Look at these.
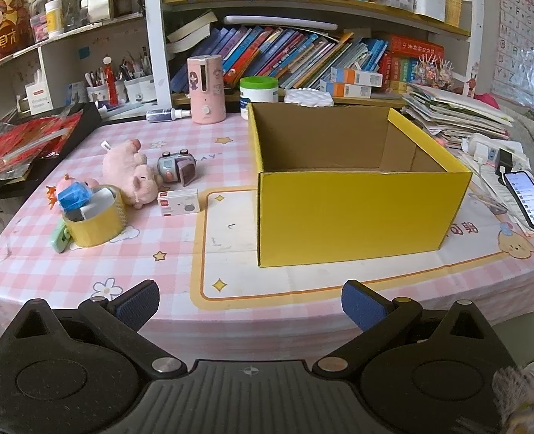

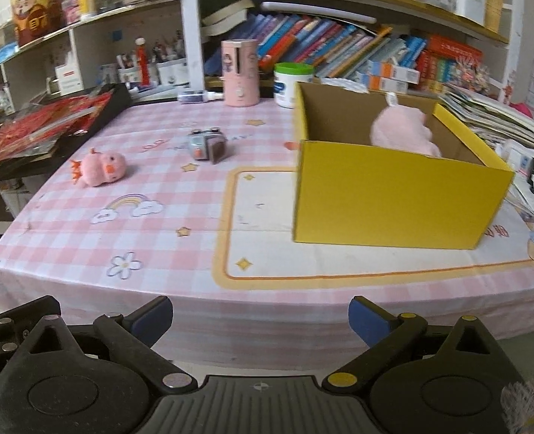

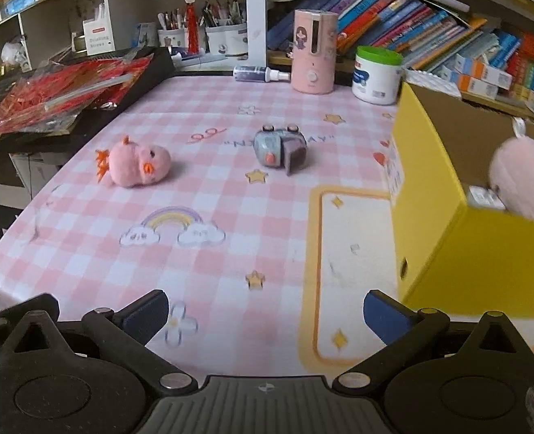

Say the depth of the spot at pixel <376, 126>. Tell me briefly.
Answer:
The spot at pixel <376, 126> sits 18.6 inches from the camera.
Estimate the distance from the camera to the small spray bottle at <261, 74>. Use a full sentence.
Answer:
The z-distance from the camera to the small spray bottle at <261, 74> is 23.4 inches.
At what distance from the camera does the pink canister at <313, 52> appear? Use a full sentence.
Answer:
The pink canister at <313, 52> lies at roughly 19.7 inches from the camera.
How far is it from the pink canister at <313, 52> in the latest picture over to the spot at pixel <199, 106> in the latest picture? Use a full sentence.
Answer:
From the pink canister at <313, 52> in the latest picture to the spot at pixel <199, 106> in the latest picture it is 9.1 inches.
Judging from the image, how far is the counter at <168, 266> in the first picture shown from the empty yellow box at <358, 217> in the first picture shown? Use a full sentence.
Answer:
As the crow flies, the counter at <168, 266> in the first picture shown to the empty yellow box at <358, 217> in the first picture shown is 8.6 inches.
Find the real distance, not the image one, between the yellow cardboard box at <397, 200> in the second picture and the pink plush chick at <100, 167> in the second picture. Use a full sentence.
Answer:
The actual distance between the yellow cardboard box at <397, 200> in the second picture and the pink plush chick at <100, 167> in the second picture is close to 16.0 inches.
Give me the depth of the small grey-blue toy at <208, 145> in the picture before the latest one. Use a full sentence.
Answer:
The small grey-blue toy at <208, 145> in the picture before the latest one lies at roughly 16.6 inches from the camera.
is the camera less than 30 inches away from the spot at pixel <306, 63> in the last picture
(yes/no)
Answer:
yes
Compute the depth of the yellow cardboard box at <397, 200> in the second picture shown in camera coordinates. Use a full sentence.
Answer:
The yellow cardboard box at <397, 200> in the second picture shown has a depth from the camera of 10.1 inches.
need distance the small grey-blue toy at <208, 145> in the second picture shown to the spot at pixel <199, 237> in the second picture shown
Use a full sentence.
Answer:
The actual distance between the small grey-blue toy at <208, 145> in the second picture shown and the spot at pixel <199, 237> in the second picture shown is close to 6.9 inches.
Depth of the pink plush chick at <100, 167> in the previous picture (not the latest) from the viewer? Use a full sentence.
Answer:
In camera coordinates, the pink plush chick at <100, 167> in the previous picture (not the latest) has a depth of 14.8 inches.
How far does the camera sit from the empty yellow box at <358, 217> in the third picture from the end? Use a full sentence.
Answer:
The z-distance from the camera to the empty yellow box at <358, 217> in the third picture from the end is 11.3 inches.
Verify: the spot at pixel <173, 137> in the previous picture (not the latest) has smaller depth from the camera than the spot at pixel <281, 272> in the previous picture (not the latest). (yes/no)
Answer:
no
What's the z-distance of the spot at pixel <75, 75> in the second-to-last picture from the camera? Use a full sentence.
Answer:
The distance between the lens and the spot at pixel <75, 75> in the second-to-last picture is 27.8 inches.
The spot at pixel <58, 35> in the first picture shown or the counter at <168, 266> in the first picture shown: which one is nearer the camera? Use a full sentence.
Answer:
Of the two, the spot at pixel <58, 35> in the first picture shown and the counter at <168, 266> in the first picture shown, the one nearest the camera is the counter at <168, 266> in the first picture shown.
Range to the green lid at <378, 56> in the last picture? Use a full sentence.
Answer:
Looking through the camera, the green lid at <378, 56> in the last picture is about 18.8 inches away.
